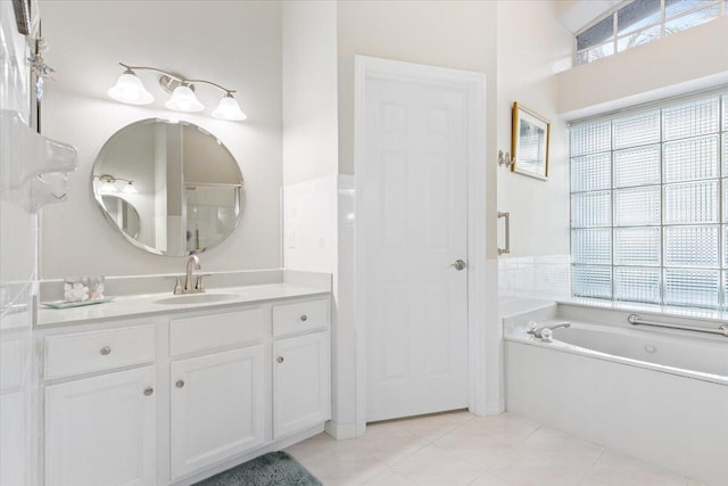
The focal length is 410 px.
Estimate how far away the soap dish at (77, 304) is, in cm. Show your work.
Edge pixels: (41, 306), (112, 300)
Real span ≈ 32.9 cm
Span in the image = √((112 − 41)² + (306 − 300)²) = 71 px
Distance = focal length × real span / span in the image = 410 × 32.9 / 71 = 190.0 cm
